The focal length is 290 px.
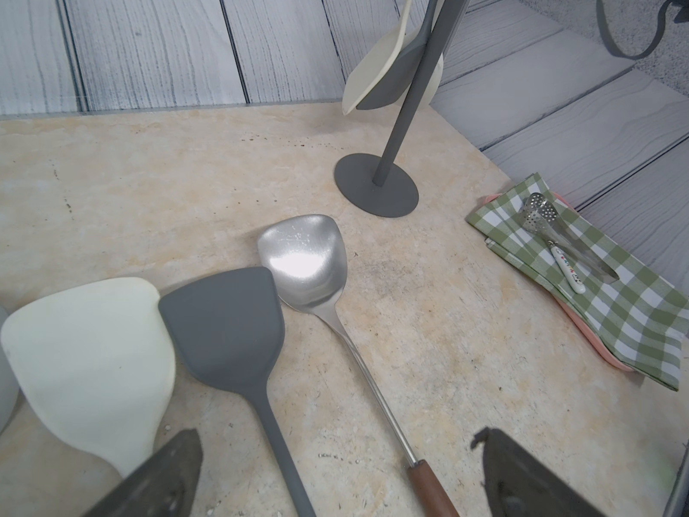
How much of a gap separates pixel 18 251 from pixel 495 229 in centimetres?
56.3

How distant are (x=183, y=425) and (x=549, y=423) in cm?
35.5

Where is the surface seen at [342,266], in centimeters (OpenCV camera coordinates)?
(-0.3, 0.9, 31.9)

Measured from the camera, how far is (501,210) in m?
0.508

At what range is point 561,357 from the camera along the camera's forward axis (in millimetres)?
368

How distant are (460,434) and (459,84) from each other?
0.670m

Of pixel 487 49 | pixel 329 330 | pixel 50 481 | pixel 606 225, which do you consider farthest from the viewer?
pixel 487 49

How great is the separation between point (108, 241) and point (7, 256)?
72mm

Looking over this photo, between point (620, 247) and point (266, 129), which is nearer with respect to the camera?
point (266, 129)

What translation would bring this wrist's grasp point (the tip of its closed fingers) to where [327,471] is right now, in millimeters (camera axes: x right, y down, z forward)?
(-10, 101, 127)

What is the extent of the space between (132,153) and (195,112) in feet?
0.405

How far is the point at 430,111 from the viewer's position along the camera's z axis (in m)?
0.688

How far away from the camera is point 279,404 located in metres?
0.236

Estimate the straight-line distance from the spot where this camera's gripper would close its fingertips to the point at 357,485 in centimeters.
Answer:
17.1

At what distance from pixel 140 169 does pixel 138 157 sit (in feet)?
0.068

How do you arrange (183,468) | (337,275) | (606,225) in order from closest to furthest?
1. (183,468)
2. (337,275)
3. (606,225)

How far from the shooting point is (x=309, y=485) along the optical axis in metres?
0.210

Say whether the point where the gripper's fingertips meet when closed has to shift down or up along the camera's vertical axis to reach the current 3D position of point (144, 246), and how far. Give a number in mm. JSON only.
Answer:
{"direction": "up", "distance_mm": 66}

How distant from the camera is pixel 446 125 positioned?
2.184ft

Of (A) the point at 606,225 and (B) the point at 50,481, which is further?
(A) the point at 606,225

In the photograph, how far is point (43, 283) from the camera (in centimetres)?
23.4

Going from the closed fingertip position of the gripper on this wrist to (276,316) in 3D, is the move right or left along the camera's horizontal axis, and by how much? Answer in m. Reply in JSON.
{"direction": "left", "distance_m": 0.057}

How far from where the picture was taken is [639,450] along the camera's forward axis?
1.061ft

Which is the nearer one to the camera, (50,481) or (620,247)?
(50,481)

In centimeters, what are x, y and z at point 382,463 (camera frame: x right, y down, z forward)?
(3.1, 16.1, 23.5)

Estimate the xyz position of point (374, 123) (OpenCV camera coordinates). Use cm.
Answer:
(5.7, -24.4, 57.9)

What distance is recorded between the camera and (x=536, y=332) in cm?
37.8
